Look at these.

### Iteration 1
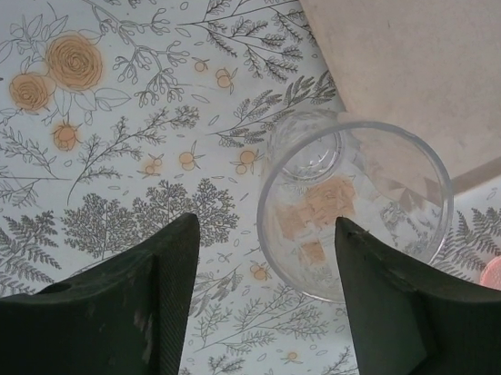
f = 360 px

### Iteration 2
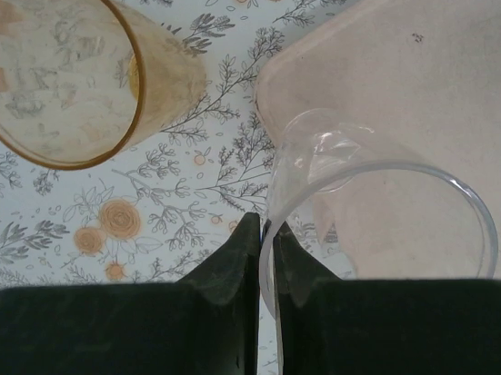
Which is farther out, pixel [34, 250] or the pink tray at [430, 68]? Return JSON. {"result": "pixel [34, 250]"}
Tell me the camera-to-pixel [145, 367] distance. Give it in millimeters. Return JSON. {"result_mm": 34}
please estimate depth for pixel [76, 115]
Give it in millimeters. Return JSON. {"result_mm": 169}
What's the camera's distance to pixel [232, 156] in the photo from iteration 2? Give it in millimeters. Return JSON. {"result_mm": 297}
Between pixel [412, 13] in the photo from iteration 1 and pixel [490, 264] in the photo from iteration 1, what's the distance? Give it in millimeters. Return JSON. {"result_mm": 231}
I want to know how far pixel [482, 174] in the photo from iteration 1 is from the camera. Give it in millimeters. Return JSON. {"result_mm": 285}
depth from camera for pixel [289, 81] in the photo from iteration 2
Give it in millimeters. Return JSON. {"result_mm": 267}
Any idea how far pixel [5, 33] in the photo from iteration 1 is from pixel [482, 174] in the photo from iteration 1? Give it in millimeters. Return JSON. {"result_mm": 378}
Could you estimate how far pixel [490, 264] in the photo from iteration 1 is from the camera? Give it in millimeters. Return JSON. {"result_mm": 314}
